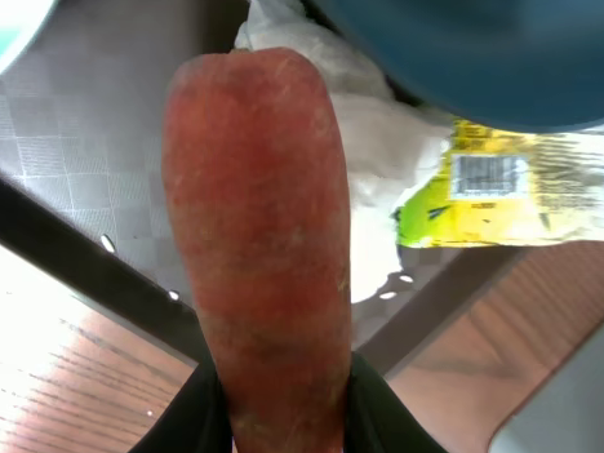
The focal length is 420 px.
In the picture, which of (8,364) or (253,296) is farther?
(8,364)

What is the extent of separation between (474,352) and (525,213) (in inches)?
3.94

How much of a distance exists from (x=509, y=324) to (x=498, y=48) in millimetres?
149

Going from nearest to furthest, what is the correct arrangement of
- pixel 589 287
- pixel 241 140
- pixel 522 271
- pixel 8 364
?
pixel 241 140 → pixel 8 364 → pixel 522 271 → pixel 589 287

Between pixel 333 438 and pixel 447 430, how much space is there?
0.681 ft

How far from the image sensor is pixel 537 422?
25.4 cm

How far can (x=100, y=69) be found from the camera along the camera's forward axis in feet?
0.416

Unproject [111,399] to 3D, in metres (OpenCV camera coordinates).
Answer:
(-0.081, 0.074, 0.175)

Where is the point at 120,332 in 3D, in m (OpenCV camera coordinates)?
(-0.072, 0.042, 0.164)

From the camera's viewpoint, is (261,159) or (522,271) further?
(522,271)

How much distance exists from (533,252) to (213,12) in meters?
0.187

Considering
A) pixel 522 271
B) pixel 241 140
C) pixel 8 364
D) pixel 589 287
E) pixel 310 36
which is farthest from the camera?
pixel 589 287

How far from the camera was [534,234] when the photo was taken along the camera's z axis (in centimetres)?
16.9

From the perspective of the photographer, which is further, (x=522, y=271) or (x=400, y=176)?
(x=522, y=271)

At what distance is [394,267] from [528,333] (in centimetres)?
11.3

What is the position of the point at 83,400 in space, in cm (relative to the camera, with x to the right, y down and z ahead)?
(-9.2, 7.3, 17.1)

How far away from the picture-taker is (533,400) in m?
0.262

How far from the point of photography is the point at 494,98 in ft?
0.443

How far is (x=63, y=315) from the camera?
6.08 inches

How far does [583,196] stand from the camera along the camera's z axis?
16.7cm

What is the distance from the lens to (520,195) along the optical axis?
16.6cm

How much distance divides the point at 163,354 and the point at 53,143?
93 millimetres

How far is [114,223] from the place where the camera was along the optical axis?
146 mm
